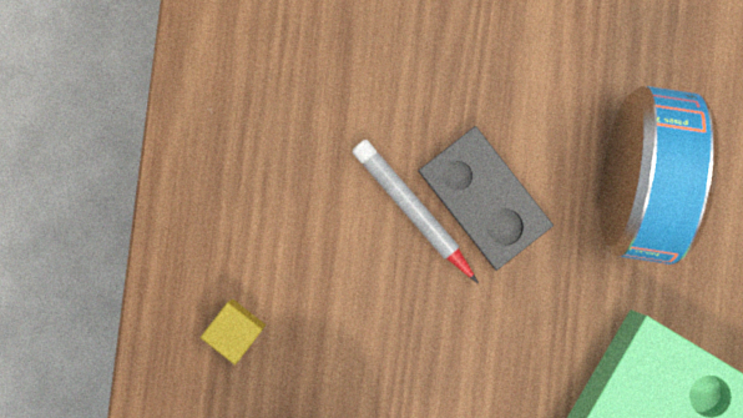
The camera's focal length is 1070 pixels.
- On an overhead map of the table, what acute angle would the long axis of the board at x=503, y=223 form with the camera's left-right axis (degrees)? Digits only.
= 52
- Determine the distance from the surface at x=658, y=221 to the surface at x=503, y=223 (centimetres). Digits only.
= 9.8
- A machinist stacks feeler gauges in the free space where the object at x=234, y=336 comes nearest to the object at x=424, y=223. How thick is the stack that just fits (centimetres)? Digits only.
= 9.4
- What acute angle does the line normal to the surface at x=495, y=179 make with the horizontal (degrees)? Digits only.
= 90
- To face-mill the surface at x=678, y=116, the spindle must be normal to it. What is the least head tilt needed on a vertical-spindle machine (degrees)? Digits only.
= 38
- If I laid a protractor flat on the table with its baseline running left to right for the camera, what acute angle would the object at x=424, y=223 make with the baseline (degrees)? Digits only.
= 49
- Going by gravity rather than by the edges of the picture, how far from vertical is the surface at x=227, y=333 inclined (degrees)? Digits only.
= 90
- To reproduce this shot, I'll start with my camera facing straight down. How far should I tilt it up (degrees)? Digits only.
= 1
